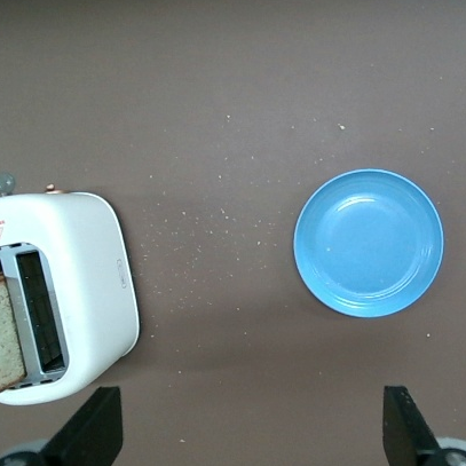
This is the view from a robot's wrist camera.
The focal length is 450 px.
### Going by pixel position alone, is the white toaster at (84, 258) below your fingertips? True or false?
False.

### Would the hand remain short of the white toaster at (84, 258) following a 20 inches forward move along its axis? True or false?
False.

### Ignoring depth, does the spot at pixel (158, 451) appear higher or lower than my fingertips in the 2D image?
Lower.

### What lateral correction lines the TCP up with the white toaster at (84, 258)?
8.1 inches left.

